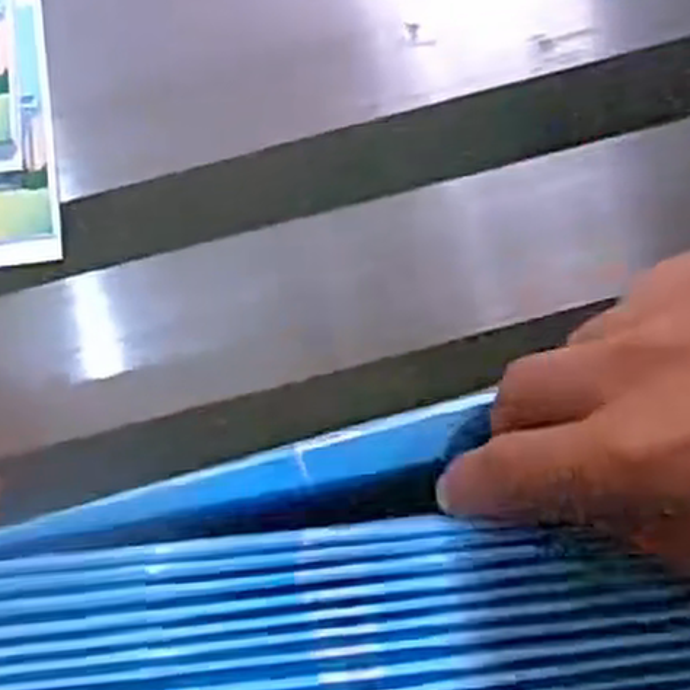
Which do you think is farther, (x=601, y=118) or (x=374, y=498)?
(x=601, y=118)

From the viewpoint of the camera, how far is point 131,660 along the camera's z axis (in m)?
0.328

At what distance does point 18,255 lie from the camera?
1.401 ft

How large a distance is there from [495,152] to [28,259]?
0.188 m

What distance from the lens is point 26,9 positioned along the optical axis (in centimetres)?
42.8

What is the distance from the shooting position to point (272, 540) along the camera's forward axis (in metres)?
0.324

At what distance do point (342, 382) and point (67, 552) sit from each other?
0.142m

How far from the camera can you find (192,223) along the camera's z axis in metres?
0.442

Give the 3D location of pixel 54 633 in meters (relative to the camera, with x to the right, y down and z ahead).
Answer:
(-0.085, 0.084, 0.326)

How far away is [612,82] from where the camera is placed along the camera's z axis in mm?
429

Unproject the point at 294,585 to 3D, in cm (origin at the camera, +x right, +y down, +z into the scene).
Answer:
(-1.5, 6.9, 32.2)

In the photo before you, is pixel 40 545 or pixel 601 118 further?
pixel 601 118

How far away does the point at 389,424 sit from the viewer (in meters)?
0.338

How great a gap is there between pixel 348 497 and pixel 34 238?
0.175m

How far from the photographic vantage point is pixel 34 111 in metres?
0.430

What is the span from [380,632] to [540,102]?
0.714ft

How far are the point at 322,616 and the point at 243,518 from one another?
1.49 inches

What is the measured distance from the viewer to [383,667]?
325mm

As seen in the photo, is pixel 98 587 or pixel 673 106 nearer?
pixel 98 587

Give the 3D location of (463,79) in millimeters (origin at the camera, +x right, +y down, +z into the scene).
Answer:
(47, -107, 448)

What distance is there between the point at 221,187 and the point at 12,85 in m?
0.090
